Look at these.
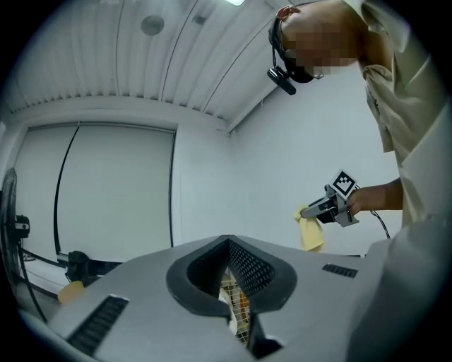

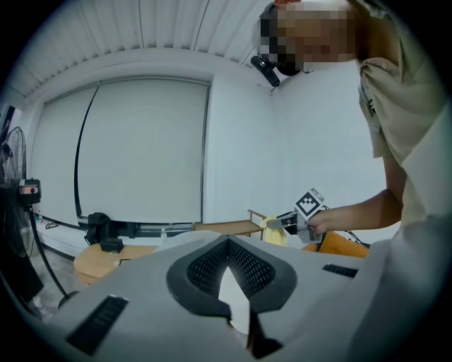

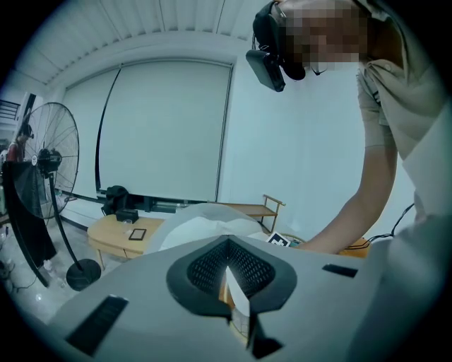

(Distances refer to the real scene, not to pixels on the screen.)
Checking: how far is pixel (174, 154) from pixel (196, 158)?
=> 257 millimetres
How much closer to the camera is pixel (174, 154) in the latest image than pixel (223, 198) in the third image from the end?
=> 414 millimetres
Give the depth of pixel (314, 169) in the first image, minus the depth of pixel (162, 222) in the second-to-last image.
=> -198 millimetres
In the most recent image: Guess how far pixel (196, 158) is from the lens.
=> 1226 millimetres
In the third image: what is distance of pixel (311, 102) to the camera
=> 1025 millimetres
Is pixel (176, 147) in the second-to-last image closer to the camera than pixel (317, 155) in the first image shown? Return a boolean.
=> False
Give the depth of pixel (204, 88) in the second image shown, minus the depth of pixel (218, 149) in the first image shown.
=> -611 millimetres
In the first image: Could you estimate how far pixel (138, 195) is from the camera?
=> 1132 millimetres
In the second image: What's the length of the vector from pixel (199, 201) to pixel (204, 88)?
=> 1532 millimetres
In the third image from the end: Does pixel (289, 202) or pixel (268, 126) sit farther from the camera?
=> Pixel (268, 126)
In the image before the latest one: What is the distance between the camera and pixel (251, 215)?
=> 1289 millimetres
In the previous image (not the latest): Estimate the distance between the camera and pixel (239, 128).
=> 1235 millimetres
